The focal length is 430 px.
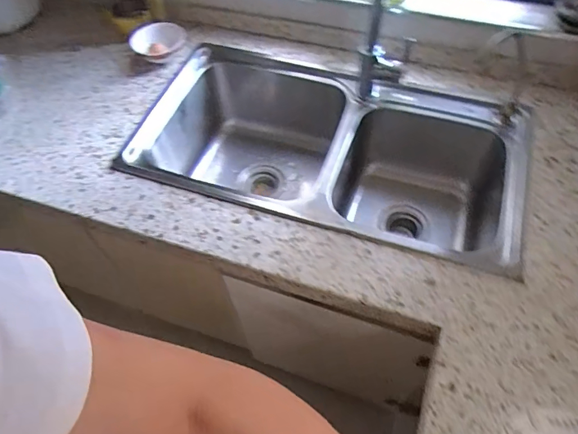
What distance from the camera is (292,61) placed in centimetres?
99.5

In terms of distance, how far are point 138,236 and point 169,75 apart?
1.297ft

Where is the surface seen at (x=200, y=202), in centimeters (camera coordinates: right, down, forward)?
(-15.8, -2.7, 77.0)

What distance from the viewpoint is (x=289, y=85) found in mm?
1002

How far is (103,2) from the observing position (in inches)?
43.94

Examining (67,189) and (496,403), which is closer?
(496,403)

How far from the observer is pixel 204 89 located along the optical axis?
3.274ft

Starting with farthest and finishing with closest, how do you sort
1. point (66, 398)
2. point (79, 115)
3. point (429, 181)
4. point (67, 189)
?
point (429, 181), point (79, 115), point (67, 189), point (66, 398)

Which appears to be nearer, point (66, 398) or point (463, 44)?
point (66, 398)

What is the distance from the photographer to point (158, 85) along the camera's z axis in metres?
0.93

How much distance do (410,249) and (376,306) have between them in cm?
11.3

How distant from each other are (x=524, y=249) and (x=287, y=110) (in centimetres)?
61.9

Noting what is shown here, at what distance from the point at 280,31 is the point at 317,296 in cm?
65.8

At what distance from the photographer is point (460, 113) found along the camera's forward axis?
876 millimetres

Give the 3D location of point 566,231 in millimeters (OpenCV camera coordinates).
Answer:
(453, 24, 704)

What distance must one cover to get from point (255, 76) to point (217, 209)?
401mm

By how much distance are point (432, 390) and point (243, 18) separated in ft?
2.88

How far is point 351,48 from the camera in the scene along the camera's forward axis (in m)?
0.96

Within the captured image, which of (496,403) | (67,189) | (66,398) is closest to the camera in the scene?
(66,398)

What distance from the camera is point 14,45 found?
997 millimetres

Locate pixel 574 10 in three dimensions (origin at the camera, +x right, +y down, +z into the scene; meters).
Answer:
(0.548, -0.396, 0.827)

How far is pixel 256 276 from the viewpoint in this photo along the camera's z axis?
716 millimetres

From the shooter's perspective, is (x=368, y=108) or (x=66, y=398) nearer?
(x=66, y=398)
